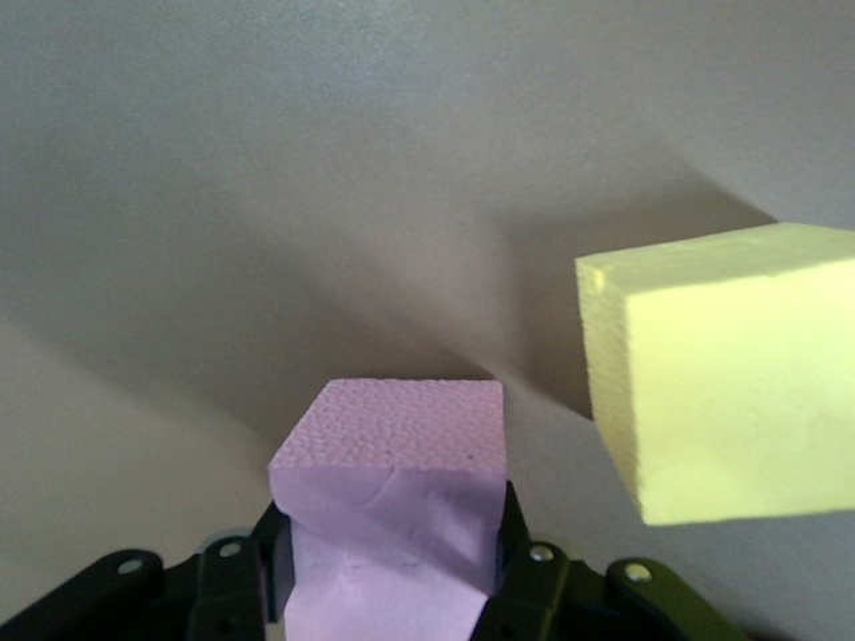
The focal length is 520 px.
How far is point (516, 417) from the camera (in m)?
0.18
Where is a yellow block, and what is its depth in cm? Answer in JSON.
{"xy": [719, 337], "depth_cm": 10.9}
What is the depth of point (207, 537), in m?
0.21
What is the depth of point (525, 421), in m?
0.18
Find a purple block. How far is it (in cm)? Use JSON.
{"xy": [388, 477], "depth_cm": 12.4}
